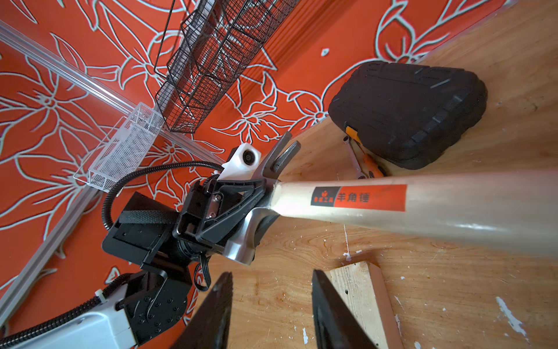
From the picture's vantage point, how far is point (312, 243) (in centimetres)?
40.2

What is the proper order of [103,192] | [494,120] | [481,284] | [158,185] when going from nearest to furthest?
[481,284], [494,120], [103,192], [158,185]

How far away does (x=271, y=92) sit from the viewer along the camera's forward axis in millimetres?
571

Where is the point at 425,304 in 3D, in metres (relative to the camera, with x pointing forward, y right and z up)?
(0.232, 0.182, -0.149)

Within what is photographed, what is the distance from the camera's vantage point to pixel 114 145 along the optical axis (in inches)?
20.72

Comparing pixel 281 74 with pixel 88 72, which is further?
pixel 88 72

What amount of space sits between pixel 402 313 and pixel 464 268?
0.287 ft

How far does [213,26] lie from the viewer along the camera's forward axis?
435 mm

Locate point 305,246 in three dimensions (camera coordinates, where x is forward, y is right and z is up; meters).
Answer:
(0.412, 0.069, -0.150)

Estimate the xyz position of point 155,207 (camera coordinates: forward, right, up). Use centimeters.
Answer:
(26.7, -16.1, -4.8)

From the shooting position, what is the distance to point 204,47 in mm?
466

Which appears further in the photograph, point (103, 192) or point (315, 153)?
point (103, 192)

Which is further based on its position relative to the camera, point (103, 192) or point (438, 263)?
point (103, 192)

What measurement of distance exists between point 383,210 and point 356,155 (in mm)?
341

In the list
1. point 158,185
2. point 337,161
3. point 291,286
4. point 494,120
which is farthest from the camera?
point 158,185

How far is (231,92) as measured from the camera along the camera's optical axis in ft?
1.943

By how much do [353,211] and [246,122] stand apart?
0.605 meters

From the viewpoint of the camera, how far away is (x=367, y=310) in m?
0.239

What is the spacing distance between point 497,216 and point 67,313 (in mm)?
380

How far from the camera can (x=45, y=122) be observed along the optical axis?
552 mm

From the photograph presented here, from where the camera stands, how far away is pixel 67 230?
519 mm

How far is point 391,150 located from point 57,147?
0.833m

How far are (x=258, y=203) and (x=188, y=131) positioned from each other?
0.622 metres
